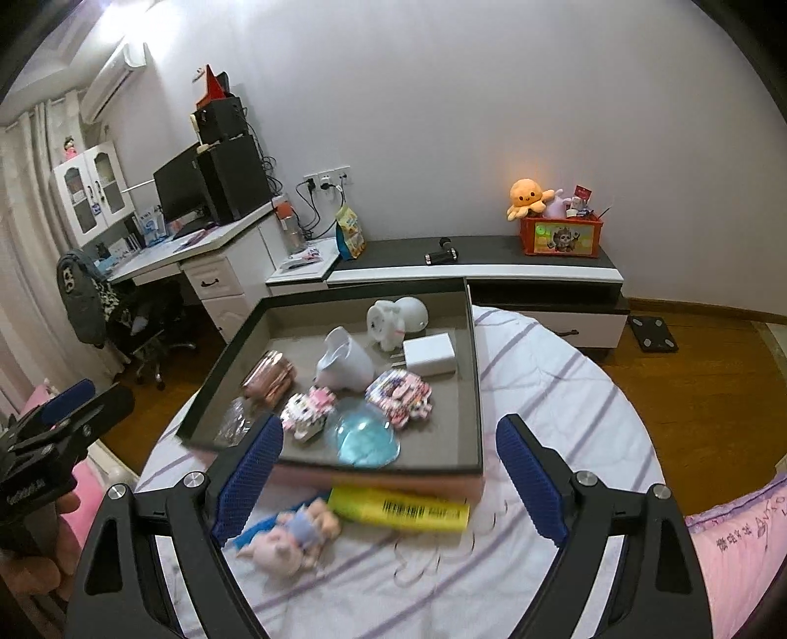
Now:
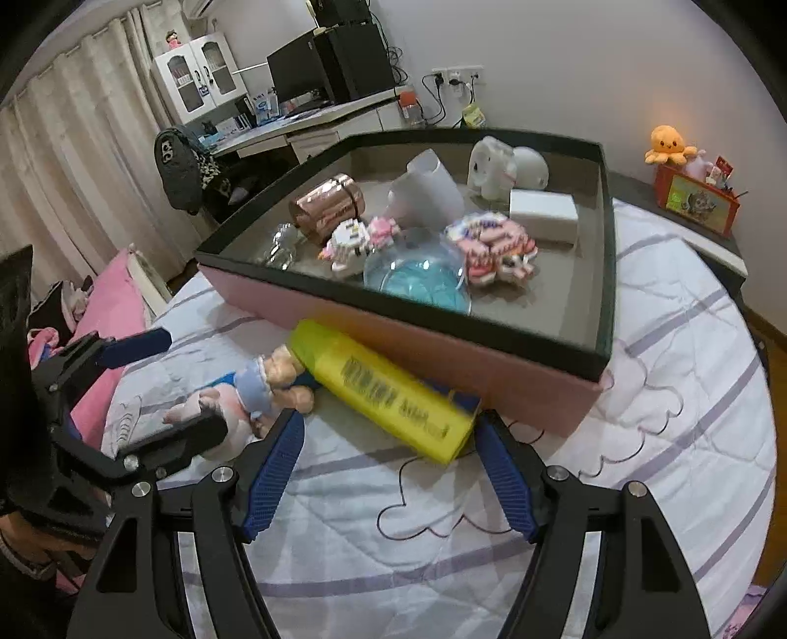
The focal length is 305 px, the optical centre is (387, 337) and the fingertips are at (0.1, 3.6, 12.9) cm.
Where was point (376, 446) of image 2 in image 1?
[375, 540]
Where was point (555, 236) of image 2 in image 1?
[441, 370]
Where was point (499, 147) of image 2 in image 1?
[389, 308]
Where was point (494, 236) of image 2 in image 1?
[402, 393]
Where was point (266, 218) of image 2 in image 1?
[218, 396]
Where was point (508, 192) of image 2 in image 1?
[401, 342]
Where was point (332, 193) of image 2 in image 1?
[271, 368]
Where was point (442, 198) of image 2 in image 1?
[359, 370]
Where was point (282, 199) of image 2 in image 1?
[225, 374]
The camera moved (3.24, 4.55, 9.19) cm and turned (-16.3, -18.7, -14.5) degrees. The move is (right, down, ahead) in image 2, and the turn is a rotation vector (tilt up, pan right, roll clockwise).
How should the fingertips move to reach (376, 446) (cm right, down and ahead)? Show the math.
In image 1: (375, 540)
Lens distortion: too large to triangulate
Depth by eye ~ 13.4 cm
Right of the camera ~ -0.5 cm
Down from the camera ~ 5.0 cm
Offset = (right, down, depth) - fingertips = (-0.5, 5.0, 13.4) - (0.1, 3.6, 12.9) = (-0.6, 1.4, 0.5) cm
Between the fingers? maybe
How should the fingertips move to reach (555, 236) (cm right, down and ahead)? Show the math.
In image 1: (441, 370)
Lens distortion: too large to triangulate
Depth by eye ~ 17.6 cm
Right of the camera ~ 11.4 cm
Down from the camera ~ -6.9 cm
Offset = (right, down, depth) - fingertips = (11.4, -6.9, 17.6) - (0.1, 3.6, 12.9) = (11.3, -10.5, 4.7) cm
Between the fingers? no
